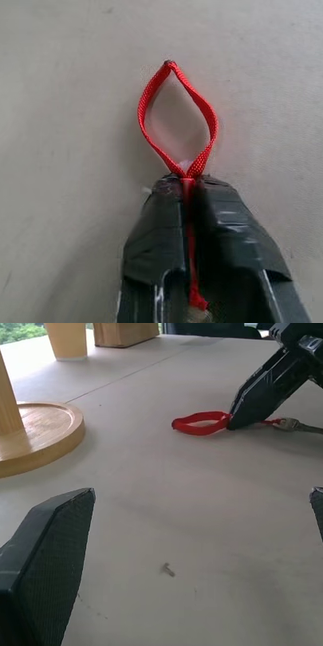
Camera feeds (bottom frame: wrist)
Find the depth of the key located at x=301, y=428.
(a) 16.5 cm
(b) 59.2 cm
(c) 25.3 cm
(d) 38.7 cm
c
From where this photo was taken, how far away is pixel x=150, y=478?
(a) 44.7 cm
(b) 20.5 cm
b
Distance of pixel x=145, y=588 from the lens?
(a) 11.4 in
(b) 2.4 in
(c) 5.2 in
c
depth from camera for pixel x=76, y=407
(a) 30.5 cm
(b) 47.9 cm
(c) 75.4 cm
a
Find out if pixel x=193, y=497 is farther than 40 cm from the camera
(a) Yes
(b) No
b
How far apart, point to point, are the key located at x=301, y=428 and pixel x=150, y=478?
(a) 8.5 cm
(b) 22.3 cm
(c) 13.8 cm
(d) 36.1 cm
c
